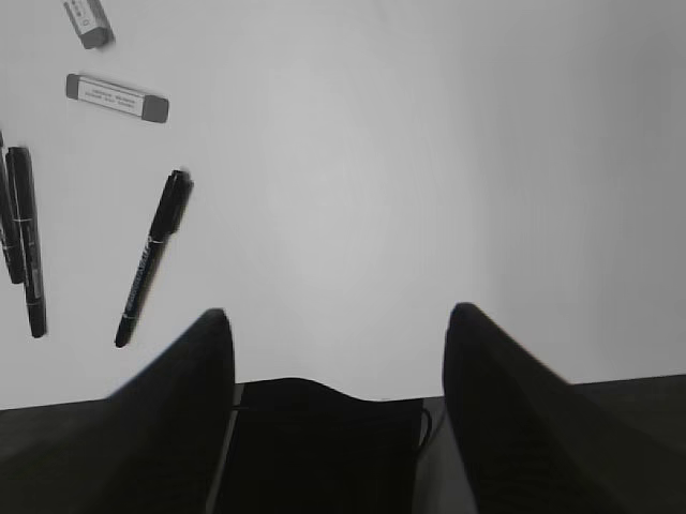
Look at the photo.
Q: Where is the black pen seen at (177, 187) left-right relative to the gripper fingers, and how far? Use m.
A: left 0.099 m
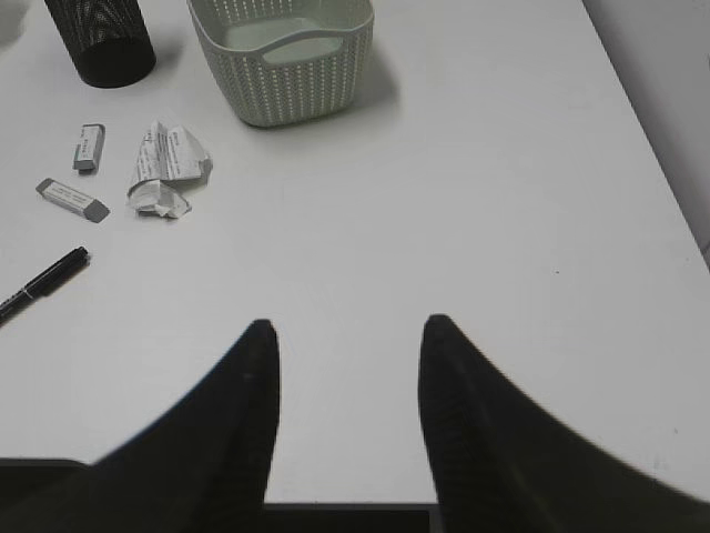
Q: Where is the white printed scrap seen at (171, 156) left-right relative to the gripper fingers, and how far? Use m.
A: left 0.142 m
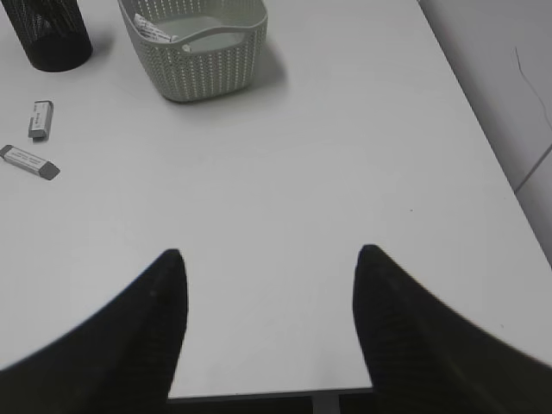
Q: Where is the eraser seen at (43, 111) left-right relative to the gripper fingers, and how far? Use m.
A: left 0.247 m
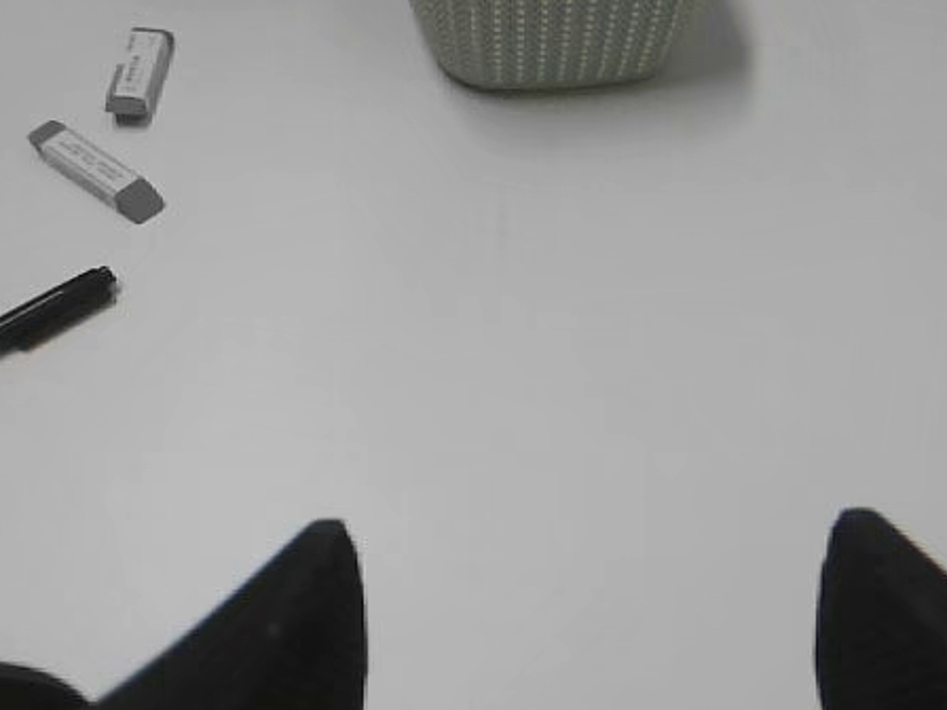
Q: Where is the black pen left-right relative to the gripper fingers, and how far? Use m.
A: left 0.190 m
